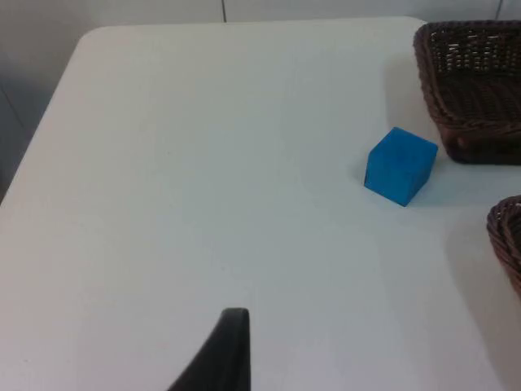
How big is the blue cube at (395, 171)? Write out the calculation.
Real size ≈ 6.9 cm
Edge pixels: (383, 196), (414, 135)
Apparent size = sqrt((414 - 383)^2 + (196 - 135)^2) = 68 px
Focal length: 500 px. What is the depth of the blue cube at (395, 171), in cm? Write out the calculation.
Depth = focal length * real size / apparent size = 500 * 6.9 / 68 = 50.7 cm
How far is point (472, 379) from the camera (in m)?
0.394
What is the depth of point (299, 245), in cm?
48.3
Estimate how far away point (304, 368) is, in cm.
40.6
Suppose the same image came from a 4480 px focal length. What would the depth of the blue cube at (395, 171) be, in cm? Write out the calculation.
Depth = focal length * real size / apparent size = 4480 * 6.9 / 68 = 454.6 cm
